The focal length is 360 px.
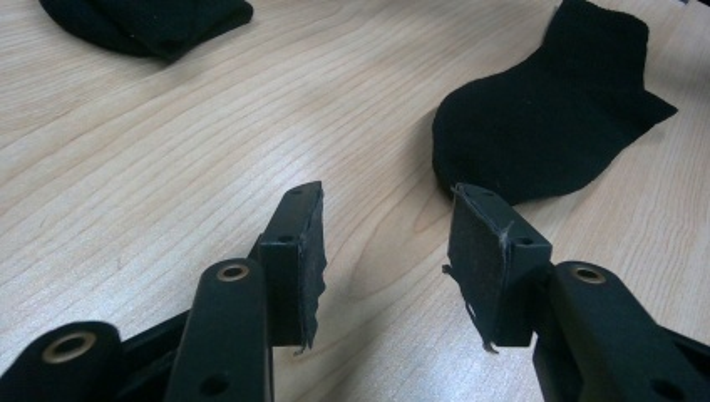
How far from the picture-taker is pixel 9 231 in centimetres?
11.6

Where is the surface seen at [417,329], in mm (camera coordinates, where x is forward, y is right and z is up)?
(125, 21, -44)

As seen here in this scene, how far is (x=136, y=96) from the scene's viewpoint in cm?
15.8

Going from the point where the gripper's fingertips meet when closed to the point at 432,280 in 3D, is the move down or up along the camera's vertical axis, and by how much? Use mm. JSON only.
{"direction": "down", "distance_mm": 22}

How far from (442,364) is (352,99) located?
12.8 centimetres

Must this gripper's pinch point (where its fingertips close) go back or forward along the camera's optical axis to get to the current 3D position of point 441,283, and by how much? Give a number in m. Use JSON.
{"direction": "forward", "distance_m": 0.023}

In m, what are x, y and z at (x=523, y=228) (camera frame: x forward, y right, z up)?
(0.078, 0.036, -0.006)

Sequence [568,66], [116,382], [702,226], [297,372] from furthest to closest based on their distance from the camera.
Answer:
[568,66]
[702,226]
[297,372]
[116,382]

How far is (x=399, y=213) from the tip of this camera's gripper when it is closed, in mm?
38

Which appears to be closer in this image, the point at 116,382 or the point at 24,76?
the point at 116,382

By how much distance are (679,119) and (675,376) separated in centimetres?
27.1

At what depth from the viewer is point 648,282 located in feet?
0.51

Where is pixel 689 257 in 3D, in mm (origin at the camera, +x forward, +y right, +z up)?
(170, 157, -26)

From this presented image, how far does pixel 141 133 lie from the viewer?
0.15 m

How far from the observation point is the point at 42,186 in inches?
4.97

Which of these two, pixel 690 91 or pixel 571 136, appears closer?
pixel 571 136

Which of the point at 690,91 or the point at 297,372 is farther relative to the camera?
the point at 690,91

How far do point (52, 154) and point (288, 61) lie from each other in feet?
0.37

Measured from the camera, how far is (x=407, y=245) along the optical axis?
14.3 centimetres

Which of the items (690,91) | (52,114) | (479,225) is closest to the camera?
(479,225)

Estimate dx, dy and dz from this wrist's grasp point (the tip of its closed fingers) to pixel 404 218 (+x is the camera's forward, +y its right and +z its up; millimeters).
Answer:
(36, 11, 0)

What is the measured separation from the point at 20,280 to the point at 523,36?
0.31m

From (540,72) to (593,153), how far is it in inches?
2.63

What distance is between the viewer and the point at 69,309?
0.350 ft

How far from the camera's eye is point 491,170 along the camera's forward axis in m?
0.17

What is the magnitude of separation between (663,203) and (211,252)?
221 mm

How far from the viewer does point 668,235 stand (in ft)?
0.58
